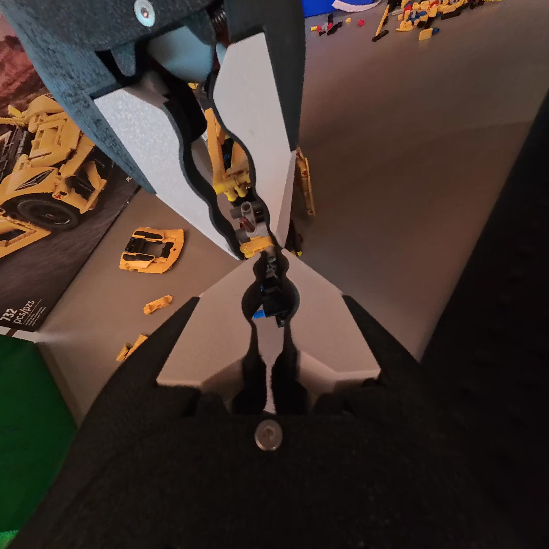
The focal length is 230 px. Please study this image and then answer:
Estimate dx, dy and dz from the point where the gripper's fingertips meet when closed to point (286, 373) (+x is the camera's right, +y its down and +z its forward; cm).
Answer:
(1.1, 10.3, 5.2)

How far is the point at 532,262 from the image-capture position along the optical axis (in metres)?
0.16

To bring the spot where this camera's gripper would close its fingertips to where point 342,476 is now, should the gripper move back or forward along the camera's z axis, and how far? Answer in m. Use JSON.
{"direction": "back", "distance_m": 0.109}

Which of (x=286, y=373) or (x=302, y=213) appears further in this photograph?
(x=302, y=213)

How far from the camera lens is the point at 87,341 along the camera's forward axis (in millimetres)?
308

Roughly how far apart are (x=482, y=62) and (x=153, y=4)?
39.4 centimetres

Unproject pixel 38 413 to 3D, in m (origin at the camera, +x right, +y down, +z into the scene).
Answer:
(-0.242, 0.143, 0.236)

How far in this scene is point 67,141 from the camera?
1.105 feet

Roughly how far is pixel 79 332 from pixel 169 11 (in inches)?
15.03

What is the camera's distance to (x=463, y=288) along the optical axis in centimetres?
17.6

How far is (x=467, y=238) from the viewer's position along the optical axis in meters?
0.20

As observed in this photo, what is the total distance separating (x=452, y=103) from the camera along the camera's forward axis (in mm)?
266

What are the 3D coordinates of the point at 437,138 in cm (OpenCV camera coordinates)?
(17.9, -15.0, 25.3)

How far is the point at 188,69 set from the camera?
10.0 centimetres

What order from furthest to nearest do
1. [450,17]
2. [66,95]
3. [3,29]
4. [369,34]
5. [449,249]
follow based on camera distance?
[369,34] → [450,17] → [3,29] → [449,249] → [66,95]

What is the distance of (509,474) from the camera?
124 mm

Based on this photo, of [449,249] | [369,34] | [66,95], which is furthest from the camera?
[369,34]

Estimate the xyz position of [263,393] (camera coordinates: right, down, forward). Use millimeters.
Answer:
(-10, 105, 204)

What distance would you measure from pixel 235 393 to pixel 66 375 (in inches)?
13.84

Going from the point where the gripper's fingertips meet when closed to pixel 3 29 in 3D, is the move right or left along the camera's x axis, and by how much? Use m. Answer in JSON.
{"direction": "left", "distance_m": 0.319}

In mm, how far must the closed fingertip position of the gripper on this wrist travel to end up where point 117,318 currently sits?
270

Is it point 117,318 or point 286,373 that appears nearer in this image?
point 286,373

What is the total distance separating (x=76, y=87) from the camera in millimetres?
86

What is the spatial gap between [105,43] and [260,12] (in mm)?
52

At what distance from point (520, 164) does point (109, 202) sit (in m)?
0.54

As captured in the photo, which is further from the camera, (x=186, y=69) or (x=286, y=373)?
(x=286, y=373)

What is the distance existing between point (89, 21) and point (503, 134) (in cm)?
33.1
